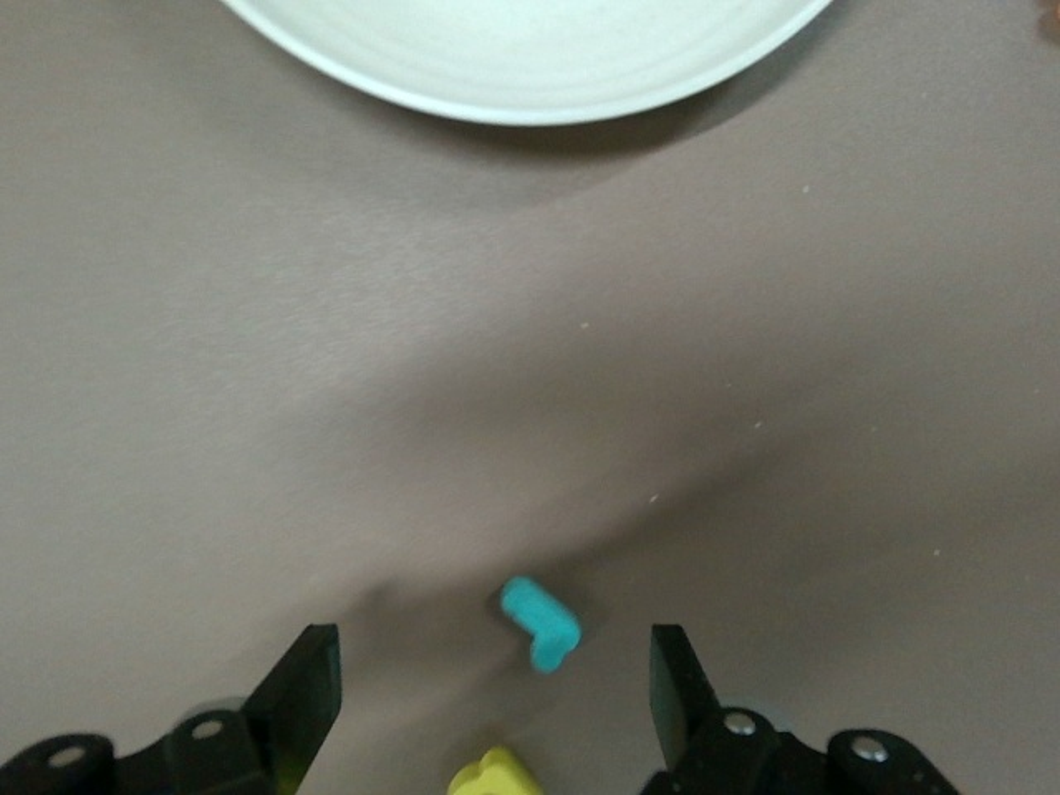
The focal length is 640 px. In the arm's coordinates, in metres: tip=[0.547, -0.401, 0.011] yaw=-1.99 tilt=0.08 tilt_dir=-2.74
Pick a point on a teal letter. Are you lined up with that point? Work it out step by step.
Teal letter: at (539, 621)
Where the gripper would land: (495, 607)
Error right in the image: about 0.012 m
Error up in the image: about -0.001 m
Image right, in the arm's axes = (cos(yaw), sin(yaw)) = (cos(-1.99), sin(-1.99)) = (-0.407, -0.913)
Image up, in the arm's axes = (-sin(yaw), cos(yaw)) = (0.913, -0.407)
Move = error right * image right + error up * image up = 0.012 * (-0.407, -0.913) + (-0.001) * (0.913, -0.407) = (-0.006, -0.011) m
New position = tip + move = (0.547, -0.401) + (-0.006, -0.011) = (0.541, -0.412) m
Length of the move = sqrt((-0.006)^2 + (-0.011)^2) = 0.013 m
Lined up (within 0.02 m)? 0.013 < 0.02, so yes
